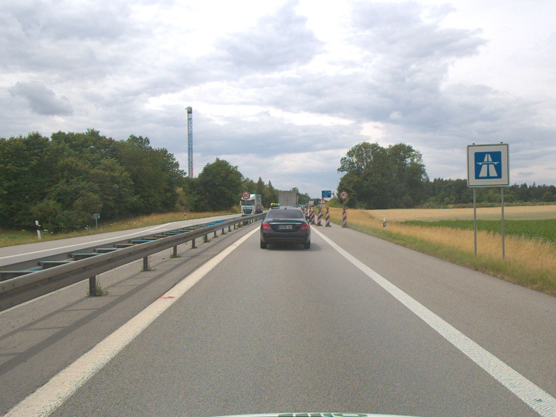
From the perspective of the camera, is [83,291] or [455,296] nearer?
[455,296]

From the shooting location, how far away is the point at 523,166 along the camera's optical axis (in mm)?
16021

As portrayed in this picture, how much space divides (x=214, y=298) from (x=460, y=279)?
217 inches

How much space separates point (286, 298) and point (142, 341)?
340 cm

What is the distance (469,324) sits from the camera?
7216 mm

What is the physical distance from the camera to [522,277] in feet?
37.7

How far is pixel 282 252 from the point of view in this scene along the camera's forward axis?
18.3 metres

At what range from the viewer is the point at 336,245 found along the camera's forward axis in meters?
21.6

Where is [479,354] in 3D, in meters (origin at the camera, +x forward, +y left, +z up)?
(5.77, -2.08, -1.44)

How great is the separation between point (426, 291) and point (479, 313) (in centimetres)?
208

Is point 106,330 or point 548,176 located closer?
point 106,330

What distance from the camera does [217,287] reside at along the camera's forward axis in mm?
10445

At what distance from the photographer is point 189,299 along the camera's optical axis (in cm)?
902

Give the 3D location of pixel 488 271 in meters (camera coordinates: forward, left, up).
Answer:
(13.18, -4.98, -1.43)

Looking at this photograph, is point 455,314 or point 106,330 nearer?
point 106,330

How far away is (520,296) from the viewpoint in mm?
9479

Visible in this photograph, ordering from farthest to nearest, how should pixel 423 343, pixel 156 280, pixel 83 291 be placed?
pixel 156 280 → pixel 83 291 → pixel 423 343

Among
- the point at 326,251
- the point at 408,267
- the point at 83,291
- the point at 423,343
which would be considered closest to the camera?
the point at 423,343

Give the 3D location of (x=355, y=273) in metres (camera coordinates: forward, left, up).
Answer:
(12.69, -1.77, -1.40)

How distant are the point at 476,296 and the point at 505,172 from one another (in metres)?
8.87

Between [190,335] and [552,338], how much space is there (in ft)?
13.8

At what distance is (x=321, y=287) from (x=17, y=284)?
561 cm

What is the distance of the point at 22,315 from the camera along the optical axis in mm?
8442
